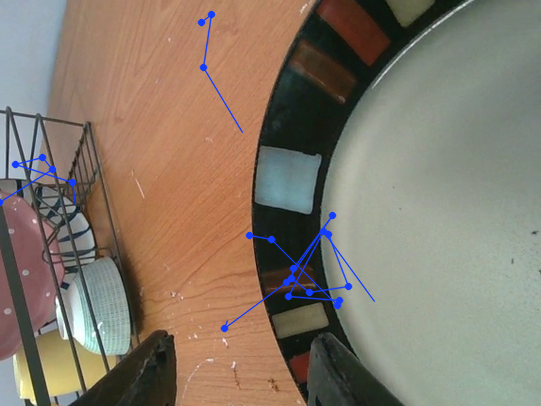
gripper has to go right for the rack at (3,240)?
No.
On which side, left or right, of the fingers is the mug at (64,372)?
Left.
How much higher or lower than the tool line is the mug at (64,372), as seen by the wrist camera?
Down 0.273 m.
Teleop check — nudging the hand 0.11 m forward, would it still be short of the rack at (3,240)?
Yes.
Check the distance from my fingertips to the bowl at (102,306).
Approx. 0.323 m.
